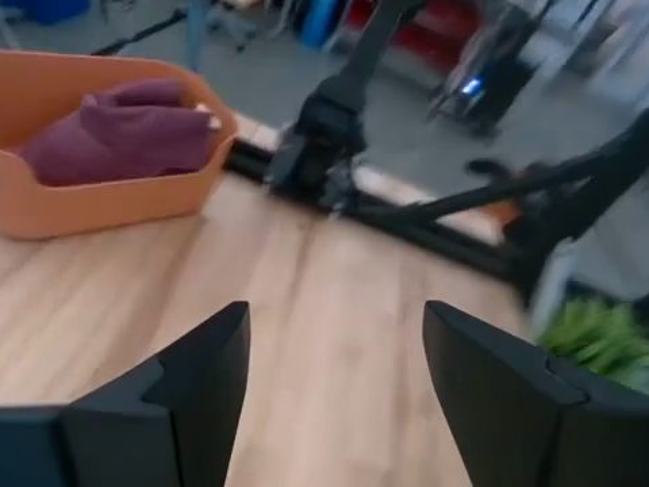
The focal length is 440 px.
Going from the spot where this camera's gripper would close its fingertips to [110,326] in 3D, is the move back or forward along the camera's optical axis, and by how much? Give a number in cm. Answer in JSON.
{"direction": "forward", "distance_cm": 28.3}

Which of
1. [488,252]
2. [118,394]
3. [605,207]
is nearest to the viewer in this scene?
[118,394]

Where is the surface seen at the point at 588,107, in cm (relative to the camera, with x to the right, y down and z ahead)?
(232.7, -120.0, 398.6)

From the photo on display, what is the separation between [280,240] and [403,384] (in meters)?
0.237

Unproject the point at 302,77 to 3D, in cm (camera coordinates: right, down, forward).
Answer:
(-18.7, -133.7, 353.8)

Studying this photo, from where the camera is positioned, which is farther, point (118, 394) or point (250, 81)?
point (250, 81)

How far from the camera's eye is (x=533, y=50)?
345.4 centimetres

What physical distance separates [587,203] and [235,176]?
498 mm

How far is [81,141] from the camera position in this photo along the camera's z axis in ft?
1.458

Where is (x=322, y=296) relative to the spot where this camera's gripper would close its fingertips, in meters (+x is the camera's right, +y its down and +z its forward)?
(-0.007, 0.044, 0.419)

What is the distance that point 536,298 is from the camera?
64.2 cm

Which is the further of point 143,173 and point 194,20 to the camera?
point 194,20

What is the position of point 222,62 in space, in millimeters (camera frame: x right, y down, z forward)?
(-757, -1330, 3190)

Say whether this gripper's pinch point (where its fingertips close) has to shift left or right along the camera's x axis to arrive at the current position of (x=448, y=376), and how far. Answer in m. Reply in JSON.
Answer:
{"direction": "right", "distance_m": 0.022}

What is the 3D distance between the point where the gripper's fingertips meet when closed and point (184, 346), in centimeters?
4.3

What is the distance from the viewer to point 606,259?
2567 millimetres

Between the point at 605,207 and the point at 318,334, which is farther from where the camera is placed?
the point at 605,207

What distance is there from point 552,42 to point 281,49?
2.188 meters

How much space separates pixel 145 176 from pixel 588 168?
0.552 meters

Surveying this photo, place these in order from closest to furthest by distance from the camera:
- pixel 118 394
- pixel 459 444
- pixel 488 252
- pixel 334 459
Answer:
pixel 118 394, pixel 459 444, pixel 334 459, pixel 488 252

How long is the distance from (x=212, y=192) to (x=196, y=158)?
0.408 feet

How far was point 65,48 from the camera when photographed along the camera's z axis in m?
2.450

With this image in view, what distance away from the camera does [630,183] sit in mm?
590

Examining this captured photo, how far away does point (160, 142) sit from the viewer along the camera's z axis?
0.453m

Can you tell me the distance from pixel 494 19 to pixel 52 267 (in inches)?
152.03

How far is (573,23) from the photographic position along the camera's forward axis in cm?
342.0

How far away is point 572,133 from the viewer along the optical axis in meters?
3.774
